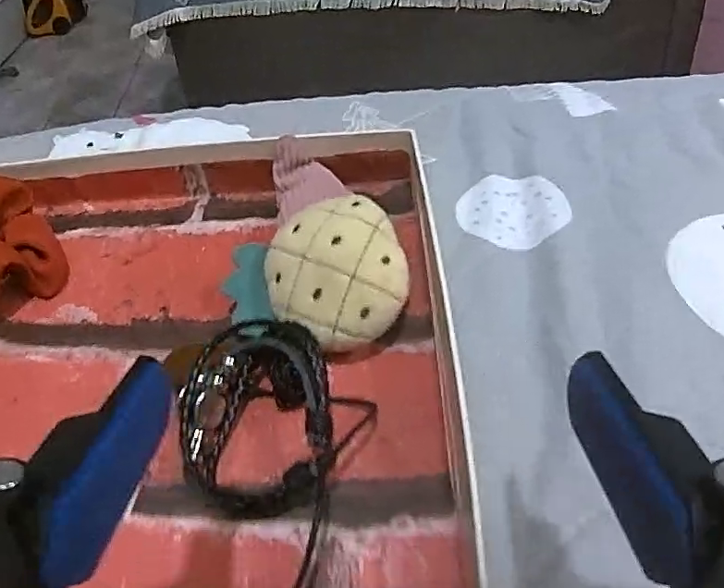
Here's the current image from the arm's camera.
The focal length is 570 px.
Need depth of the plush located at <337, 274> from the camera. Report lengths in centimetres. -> 21.3 cm.
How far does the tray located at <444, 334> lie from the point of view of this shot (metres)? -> 0.207 m.
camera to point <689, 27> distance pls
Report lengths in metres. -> 1.476 m.
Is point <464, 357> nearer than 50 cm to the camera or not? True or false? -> True.
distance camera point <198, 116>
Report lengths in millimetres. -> 366 mm.
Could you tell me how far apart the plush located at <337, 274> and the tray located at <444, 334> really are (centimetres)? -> 4.5 cm.
